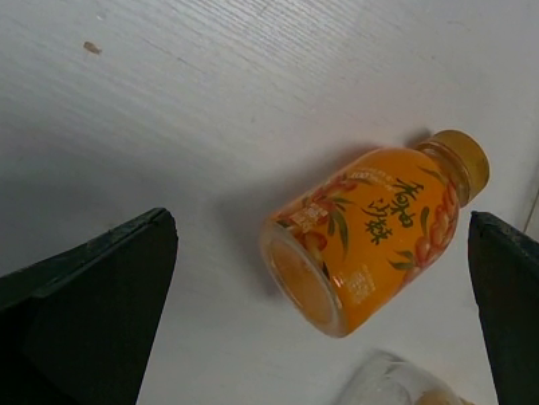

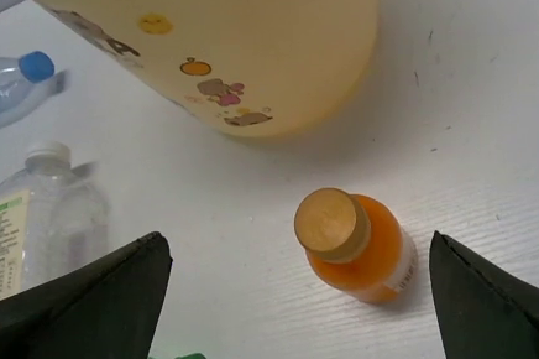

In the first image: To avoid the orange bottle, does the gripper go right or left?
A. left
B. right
A

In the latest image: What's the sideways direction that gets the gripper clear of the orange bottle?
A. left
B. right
A

